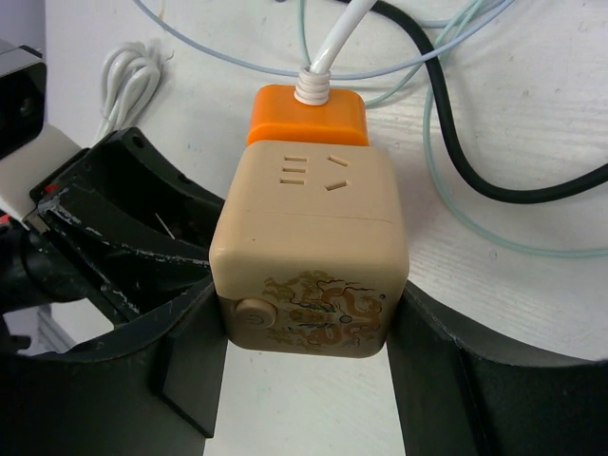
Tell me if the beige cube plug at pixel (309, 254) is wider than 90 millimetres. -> No
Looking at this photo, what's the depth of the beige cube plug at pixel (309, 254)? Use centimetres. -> 10
